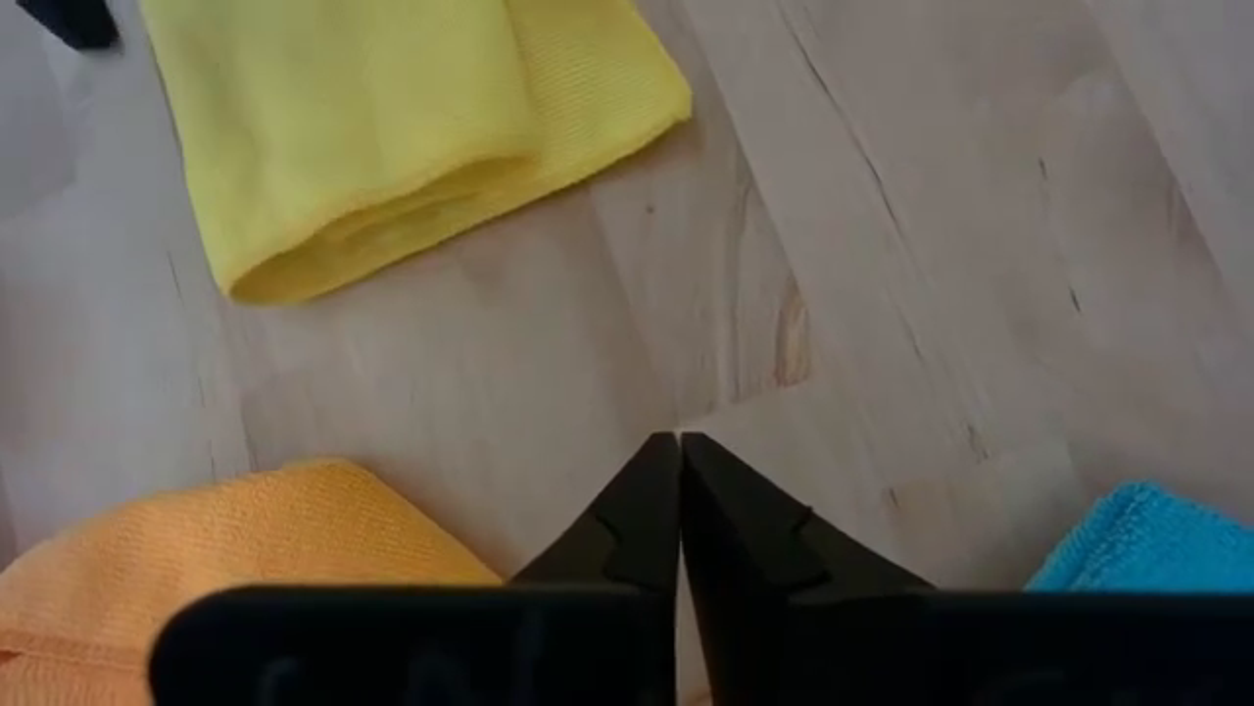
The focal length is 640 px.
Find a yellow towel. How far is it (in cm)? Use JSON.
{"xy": [402, 118], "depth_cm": 18.4}
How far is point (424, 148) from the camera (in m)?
0.179
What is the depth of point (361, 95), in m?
0.188
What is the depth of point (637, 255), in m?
0.182
